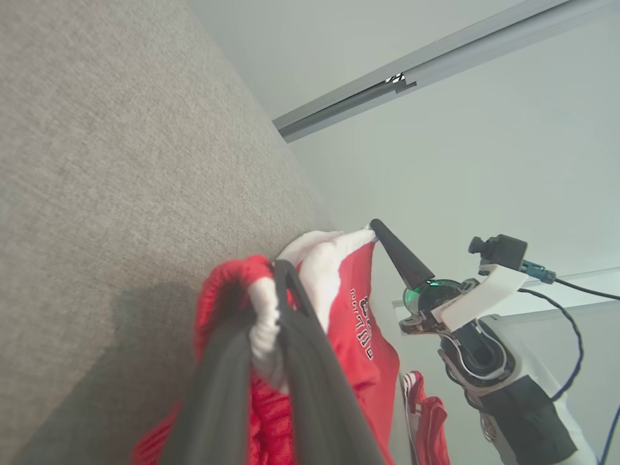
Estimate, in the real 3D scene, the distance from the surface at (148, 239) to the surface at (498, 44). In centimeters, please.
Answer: about 65.2 cm
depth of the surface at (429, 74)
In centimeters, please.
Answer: about 58.6 cm
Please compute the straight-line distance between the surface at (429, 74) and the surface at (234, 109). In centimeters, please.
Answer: about 47.5 cm
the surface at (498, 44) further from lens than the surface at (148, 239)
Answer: yes
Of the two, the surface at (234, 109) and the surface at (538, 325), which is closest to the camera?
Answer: the surface at (234, 109)
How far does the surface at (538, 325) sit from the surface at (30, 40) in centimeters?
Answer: about 148.6 cm
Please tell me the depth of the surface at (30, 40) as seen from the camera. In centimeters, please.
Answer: about 9.4 cm
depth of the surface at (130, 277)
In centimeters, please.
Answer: about 10.7 cm
